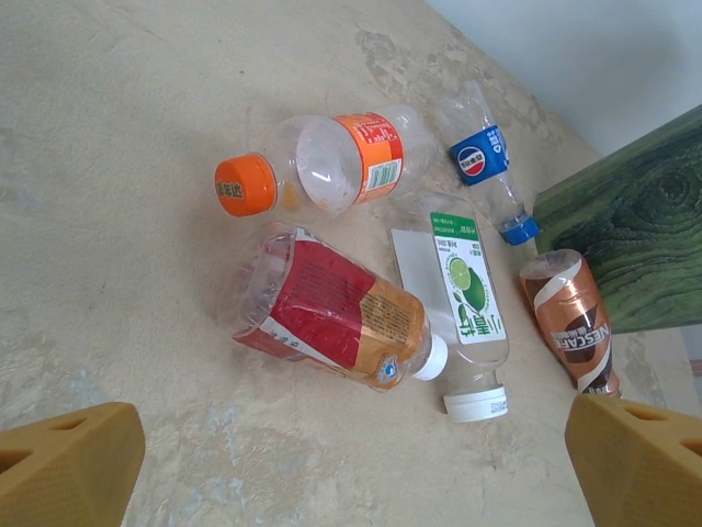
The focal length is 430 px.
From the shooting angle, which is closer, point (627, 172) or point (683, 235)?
point (683, 235)

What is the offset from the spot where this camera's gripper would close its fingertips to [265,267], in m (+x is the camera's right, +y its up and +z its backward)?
(-0.037, 0.031, -0.098)

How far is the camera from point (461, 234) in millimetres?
311

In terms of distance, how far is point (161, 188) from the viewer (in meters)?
0.23

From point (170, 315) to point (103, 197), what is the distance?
6.7cm

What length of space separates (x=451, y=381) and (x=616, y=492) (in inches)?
8.53

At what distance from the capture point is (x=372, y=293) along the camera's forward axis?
21.5cm

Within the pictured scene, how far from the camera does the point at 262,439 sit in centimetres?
21.8

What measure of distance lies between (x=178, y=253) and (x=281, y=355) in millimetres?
76

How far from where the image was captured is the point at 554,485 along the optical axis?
1.145 ft

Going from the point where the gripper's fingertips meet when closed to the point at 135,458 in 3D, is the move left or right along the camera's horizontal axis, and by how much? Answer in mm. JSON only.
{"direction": "left", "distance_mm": 47}

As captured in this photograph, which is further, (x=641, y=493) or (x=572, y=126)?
(x=572, y=126)

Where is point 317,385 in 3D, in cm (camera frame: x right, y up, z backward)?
(-1.7, -7.2, -24.7)

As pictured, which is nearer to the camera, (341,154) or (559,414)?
(341,154)

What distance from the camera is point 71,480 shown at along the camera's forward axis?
7.4cm

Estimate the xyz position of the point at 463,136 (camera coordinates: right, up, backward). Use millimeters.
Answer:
(108, 115, -396)

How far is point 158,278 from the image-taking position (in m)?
0.21

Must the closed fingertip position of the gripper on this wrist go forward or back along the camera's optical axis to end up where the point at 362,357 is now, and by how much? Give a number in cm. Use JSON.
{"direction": "forward", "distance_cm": 12.0}

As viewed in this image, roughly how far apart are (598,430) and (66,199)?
224 millimetres

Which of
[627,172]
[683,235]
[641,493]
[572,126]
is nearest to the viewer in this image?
[641,493]

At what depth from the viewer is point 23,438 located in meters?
0.07

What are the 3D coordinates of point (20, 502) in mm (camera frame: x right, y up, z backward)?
(-48, -36, -63)

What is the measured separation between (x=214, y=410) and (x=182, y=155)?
0.461 ft

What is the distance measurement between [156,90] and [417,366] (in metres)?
0.22

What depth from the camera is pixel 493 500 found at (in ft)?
0.99

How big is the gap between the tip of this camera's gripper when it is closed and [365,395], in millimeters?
179

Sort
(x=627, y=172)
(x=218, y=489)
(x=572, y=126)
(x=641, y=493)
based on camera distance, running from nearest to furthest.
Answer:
(x=641, y=493) < (x=218, y=489) < (x=627, y=172) < (x=572, y=126)
